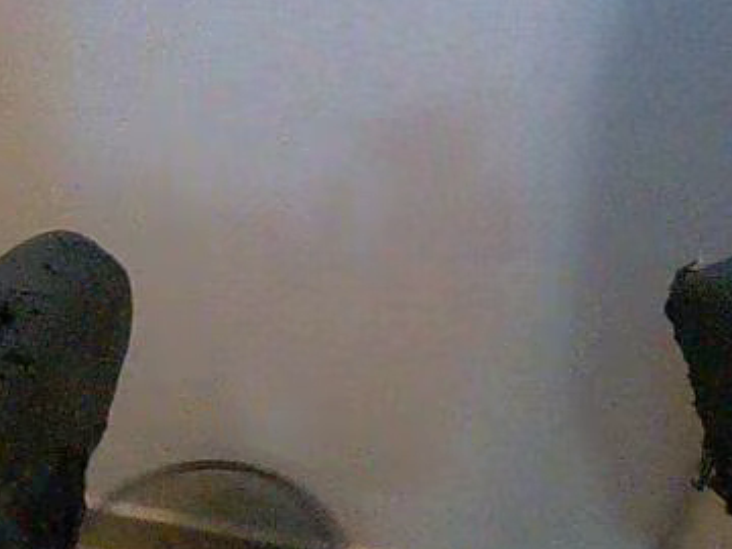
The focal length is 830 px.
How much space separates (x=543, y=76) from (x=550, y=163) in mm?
55

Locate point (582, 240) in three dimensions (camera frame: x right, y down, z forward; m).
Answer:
(0.128, -0.020, 0.492)

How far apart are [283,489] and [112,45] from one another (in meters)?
0.463

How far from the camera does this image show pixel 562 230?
19.29 inches

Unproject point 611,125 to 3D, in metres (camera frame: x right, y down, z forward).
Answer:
(0.130, -0.079, 0.434)

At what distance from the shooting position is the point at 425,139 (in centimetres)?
47.0

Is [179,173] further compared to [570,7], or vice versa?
[179,173]

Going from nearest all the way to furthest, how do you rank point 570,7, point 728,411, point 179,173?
point 728,411
point 570,7
point 179,173

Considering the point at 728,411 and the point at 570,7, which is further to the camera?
the point at 570,7

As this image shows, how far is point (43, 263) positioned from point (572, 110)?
0.385 m

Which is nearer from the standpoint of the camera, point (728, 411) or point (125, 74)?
point (728, 411)

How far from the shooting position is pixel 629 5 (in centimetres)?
38.7

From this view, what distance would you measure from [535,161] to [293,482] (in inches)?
17.06

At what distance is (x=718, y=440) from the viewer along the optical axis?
0.097 meters

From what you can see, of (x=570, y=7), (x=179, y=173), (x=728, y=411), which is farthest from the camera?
(x=179, y=173)

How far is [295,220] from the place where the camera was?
53.9cm

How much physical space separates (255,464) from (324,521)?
94mm

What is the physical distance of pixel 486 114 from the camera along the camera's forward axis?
0.449 m

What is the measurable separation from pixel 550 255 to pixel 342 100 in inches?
6.22

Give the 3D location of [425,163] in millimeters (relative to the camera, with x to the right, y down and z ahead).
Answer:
(35, -65, 482)

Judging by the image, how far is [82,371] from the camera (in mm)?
85

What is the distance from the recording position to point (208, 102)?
0.489m

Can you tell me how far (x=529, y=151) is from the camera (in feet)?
1.504
